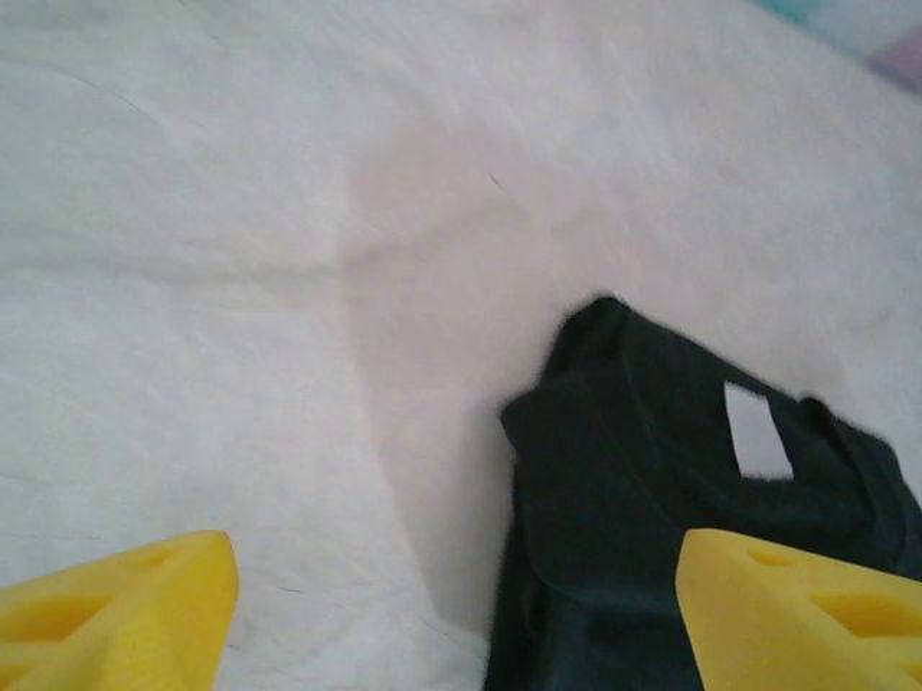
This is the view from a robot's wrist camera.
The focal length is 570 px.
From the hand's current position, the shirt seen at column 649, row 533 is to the right.
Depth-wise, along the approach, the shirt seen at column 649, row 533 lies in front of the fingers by 0.09m.
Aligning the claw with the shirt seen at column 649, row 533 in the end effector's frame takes 0.07m to the right and 0.09m down.
